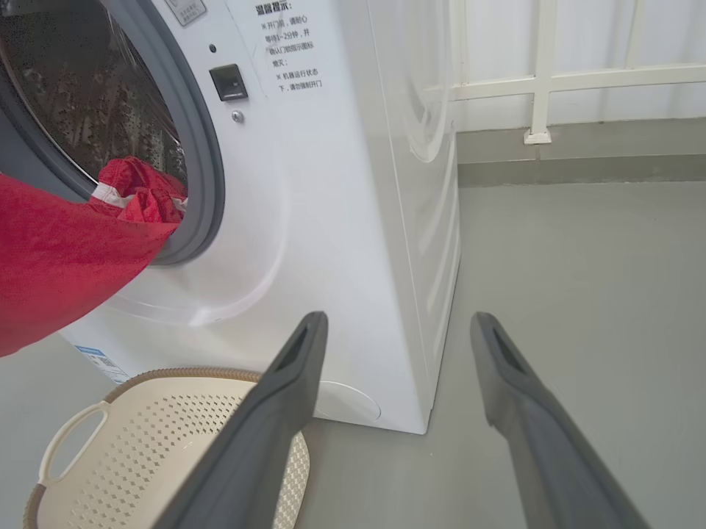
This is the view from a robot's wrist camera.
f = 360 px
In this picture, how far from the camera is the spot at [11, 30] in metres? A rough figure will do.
0.40 m
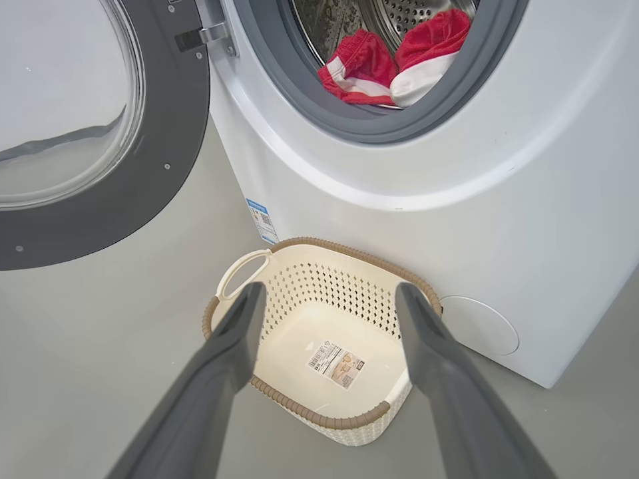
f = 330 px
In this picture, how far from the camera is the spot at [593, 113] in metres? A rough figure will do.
0.21 m
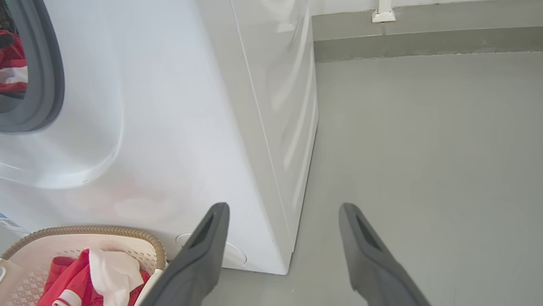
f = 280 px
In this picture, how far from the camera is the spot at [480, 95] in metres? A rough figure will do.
0.65 m
